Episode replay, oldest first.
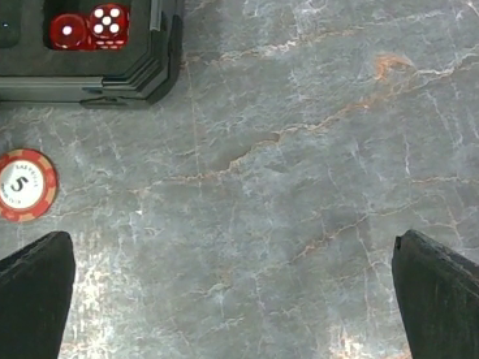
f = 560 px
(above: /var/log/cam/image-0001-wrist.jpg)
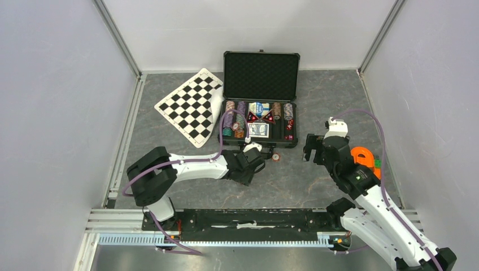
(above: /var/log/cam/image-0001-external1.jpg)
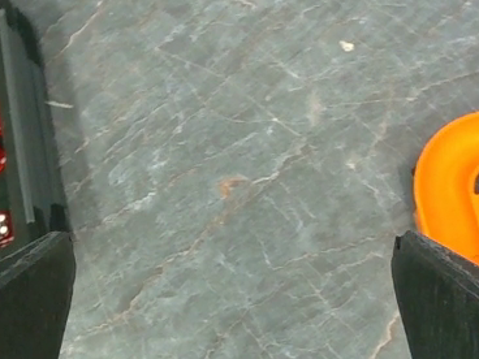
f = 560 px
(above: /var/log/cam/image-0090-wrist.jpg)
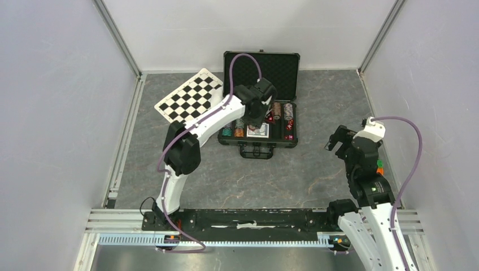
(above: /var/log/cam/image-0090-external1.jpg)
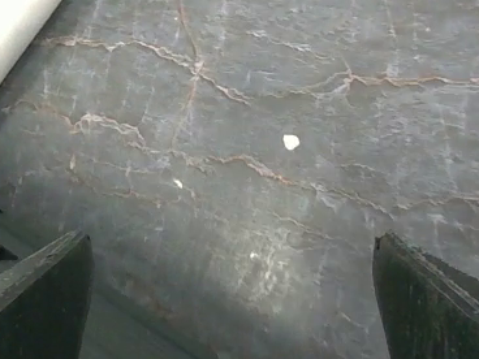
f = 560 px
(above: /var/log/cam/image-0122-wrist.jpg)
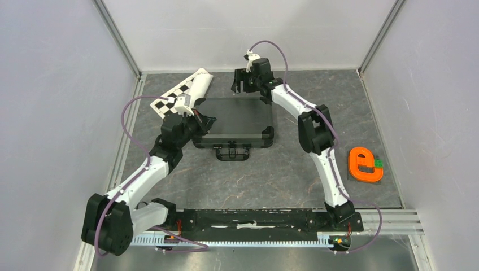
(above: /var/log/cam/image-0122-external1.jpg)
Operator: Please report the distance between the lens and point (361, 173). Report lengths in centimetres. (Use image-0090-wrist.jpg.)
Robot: ~35.6 centimetres
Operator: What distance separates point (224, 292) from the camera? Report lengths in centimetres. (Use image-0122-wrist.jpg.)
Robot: ~24.1 centimetres
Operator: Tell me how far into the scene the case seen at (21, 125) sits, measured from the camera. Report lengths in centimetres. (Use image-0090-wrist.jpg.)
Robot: ~35.4 centimetres
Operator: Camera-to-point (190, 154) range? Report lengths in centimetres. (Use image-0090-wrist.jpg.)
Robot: ~38.1 centimetres
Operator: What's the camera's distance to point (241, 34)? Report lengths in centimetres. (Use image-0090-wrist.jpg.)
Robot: ~40.1 centimetres
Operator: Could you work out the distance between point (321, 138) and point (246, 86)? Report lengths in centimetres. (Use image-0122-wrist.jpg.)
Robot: ~4.2 centimetres
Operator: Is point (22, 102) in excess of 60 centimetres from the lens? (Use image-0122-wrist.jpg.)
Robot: Nope
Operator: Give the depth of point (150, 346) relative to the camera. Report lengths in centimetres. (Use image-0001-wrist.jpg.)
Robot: ~29.1 centimetres
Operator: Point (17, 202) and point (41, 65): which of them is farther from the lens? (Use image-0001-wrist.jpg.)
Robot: Point (17, 202)
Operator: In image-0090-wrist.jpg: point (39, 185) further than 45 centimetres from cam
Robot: Nope
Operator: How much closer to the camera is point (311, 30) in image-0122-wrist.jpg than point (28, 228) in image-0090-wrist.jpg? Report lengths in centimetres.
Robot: 9.1 centimetres
